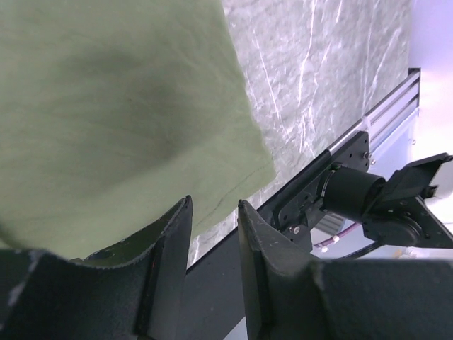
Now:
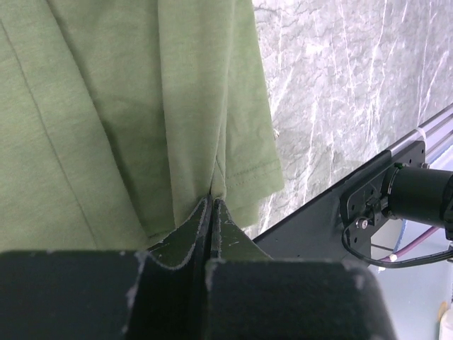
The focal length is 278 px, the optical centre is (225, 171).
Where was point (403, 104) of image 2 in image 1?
[342, 103]
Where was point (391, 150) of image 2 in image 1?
[331, 149]
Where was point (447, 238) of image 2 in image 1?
[365, 235]
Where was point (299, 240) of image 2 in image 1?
[233, 257]
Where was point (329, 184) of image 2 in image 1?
[260, 203]
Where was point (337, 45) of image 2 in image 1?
[255, 79]
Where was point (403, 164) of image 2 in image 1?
[339, 165]
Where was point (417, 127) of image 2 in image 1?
[363, 116]
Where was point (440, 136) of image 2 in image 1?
[390, 115]
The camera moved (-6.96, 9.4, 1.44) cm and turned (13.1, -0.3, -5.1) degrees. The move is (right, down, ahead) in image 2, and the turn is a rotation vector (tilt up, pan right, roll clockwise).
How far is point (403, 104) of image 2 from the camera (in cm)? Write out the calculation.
In image 1: (342, 103)
Lens distortion: small
With the camera's turn undone = (342, 103) rotated by (-13.1, 0.3, 5.1) degrees = (343, 178)
Parallax in y = 178 - 104 = 74 px
Pixels from centre = 178 - 171 = 7 px
Depth = (focal length · move down - pixels from centre · move ahead) / parallax = (278 · 9.4 - 7 · 1.44) / 74 = (2613.2 - 10.08) / 74 = 2603.12 / 74 = 35.2 cm
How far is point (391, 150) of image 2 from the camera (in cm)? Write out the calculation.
In image 1: (331, 149)
Lens distortion: small
With the camera's turn undone = (331, 149) rotated by (-13.1, 0.3, 5.1) degrees = (333, 223)
Parallax in y = 223 - 150 = 73 px
Pixels from centre = 223 - 171 = 52 px
Depth = (focal length · move down - pixels from centre · move ahead) / parallax = (278 · 9.4 - 52 · 1.44) / 73 = (2613.2 - 74.88) / 73 = 2538.32 / 73 = 34.8 cm
